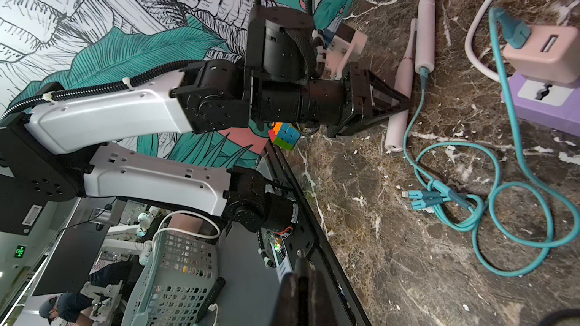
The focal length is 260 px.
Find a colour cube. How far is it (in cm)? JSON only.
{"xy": [285, 133], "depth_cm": 60.3}
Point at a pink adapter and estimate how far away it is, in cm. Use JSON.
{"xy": [543, 55], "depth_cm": 18.3}
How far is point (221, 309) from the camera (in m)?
0.623
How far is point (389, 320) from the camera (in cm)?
28.2
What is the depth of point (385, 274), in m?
0.305
